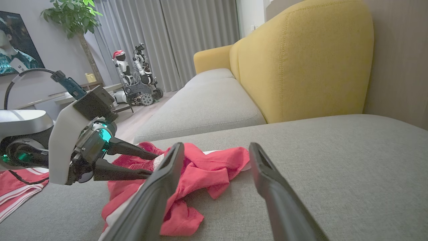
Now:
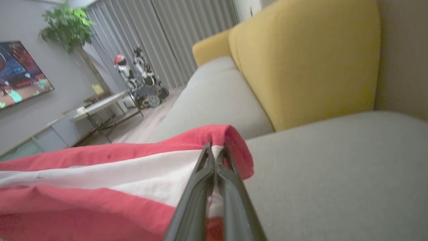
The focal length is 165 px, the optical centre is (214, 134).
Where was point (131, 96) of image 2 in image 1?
[124, 91]
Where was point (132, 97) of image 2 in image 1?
[125, 92]
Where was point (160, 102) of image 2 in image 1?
[153, 102]
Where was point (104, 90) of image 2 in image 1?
[97, 80]
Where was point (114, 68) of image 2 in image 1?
[111, 61]
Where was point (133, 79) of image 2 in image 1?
[128, 76]
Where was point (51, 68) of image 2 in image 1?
[46, 48]
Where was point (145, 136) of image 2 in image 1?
[132, 131]
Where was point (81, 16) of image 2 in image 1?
[88, 5]
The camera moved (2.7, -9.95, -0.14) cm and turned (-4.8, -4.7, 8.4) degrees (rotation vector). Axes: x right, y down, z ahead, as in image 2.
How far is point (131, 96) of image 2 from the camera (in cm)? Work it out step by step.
Match in image 1: (124, 91)
Lens distortion: small
Corrected for the turn = (124, 91) rotated by (4.8, 4.7, -8.4) degrees = (133, 91)
Parallax in y = 91 - 96 = -5 px, too small to triangulate
Depth: about 313.4 cm
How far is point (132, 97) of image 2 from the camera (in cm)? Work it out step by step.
Match in image 1: (125, 92)
Lens distortion: small
Corrected for the turn = (125, 92) rotated by (4.8, 4.7, -8.4) degrees = (134, 91)
Parallax in y = 91 - 97 = -6 px, too small to triangulate
Depth: about 313.7 cm
